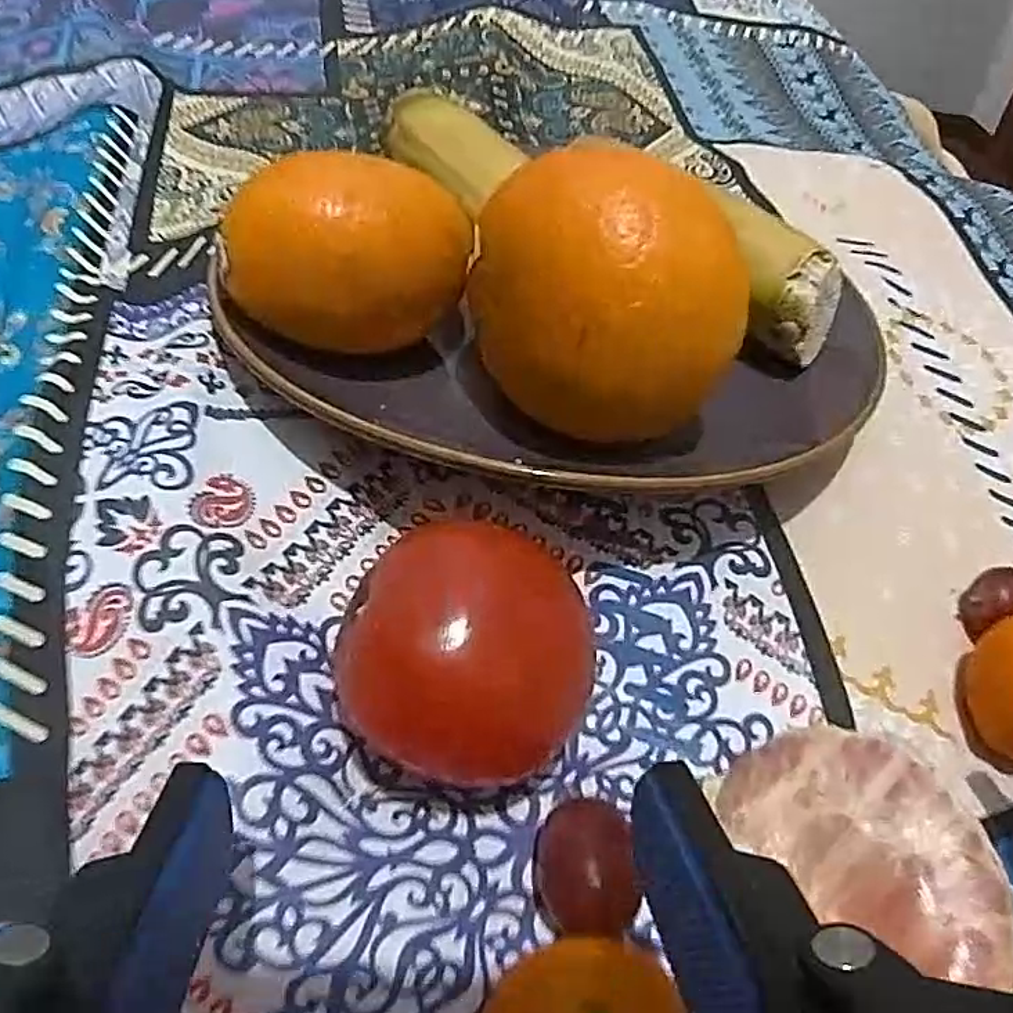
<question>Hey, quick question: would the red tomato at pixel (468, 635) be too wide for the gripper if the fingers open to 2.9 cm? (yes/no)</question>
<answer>yes</answer>
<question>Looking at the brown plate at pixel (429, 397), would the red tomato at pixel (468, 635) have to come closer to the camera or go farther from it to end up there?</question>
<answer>farther</answer>
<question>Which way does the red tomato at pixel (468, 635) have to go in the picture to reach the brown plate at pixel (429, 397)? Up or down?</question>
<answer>up</answer>
